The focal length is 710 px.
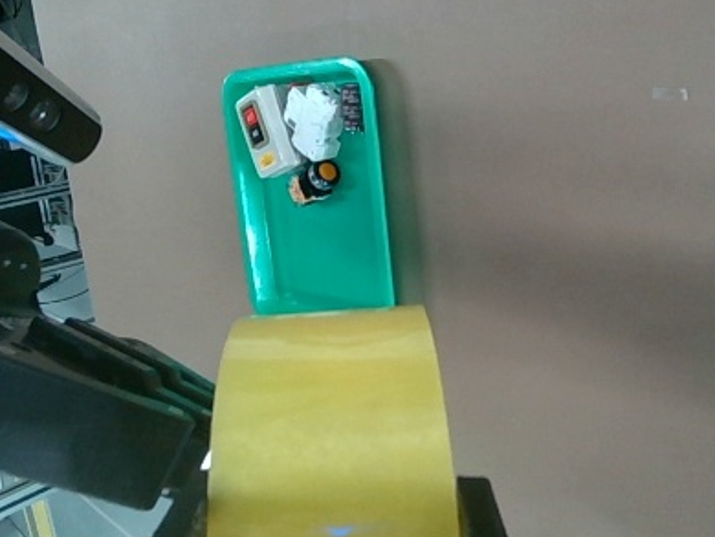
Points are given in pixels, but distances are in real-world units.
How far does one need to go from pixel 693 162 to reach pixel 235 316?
2.377 feet

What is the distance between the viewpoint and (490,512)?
0.452 feet

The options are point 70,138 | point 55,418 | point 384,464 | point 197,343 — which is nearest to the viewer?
point 384,464

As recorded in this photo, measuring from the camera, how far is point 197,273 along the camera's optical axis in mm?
1139

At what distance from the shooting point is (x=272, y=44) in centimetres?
86.4

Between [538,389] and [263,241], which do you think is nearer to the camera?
[538,389]

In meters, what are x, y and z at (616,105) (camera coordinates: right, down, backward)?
(0.217, -0.136, -0.578)

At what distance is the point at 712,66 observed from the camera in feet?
1.696

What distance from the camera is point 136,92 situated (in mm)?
1120

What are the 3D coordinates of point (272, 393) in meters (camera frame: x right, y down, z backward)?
(-0.018, 0.026, -0.151)

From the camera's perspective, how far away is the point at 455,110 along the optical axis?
0.697m

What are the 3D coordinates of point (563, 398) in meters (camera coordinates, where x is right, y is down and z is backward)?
(0.205, 0.129, -0.696)

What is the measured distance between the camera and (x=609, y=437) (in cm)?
67.0

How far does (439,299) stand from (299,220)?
0.742ft

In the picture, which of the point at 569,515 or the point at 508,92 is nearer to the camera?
the point at 508,92

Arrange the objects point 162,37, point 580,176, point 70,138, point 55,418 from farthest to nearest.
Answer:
point 162,37 > point 580,176 > point 70,138 > point 55,418

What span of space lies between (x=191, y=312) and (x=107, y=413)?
3.139 feet

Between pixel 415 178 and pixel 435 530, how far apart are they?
2.105 feet

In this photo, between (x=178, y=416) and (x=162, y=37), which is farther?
(x=162, y=37)

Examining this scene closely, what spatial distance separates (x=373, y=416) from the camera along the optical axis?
14.5 centimetres

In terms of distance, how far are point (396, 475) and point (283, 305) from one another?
0.838 metres

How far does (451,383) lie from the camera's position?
0.801m

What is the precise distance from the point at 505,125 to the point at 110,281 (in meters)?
0.947
